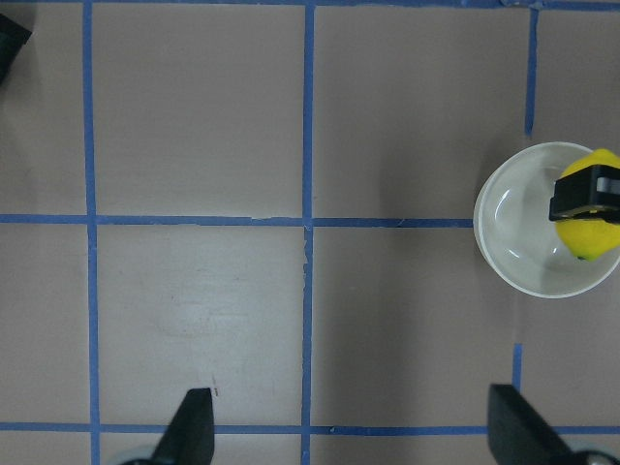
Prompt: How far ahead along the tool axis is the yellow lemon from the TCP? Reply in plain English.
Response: Along where the gripper points, the separation between its tips and the yellow lemon is 237 millimetres.

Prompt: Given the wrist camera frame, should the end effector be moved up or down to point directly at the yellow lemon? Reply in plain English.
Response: For the jaws to point directly at the yellow lemon, the camera frame direction is up.

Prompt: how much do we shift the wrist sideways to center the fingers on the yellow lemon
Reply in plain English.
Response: The arm's lateral step to align the jaws with the yellow lemon is 226 millimetres right.

